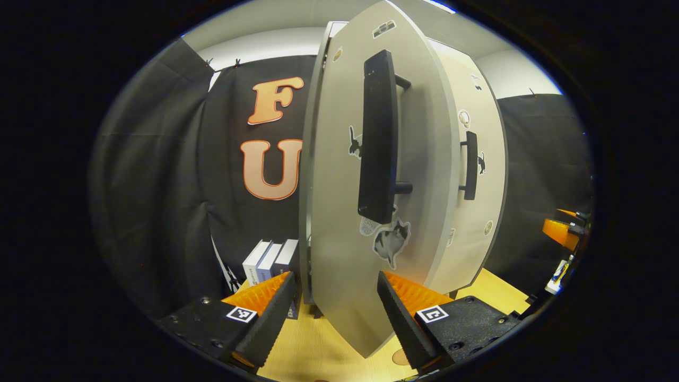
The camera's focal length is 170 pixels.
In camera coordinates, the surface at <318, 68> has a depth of 28cm.
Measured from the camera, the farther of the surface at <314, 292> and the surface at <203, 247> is the surface at <203, 247>.
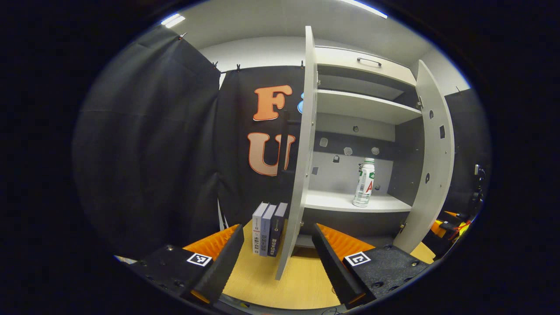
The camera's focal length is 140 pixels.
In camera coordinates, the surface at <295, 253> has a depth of 52cm.
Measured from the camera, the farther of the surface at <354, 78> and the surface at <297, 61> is the surface at <297, 61>.
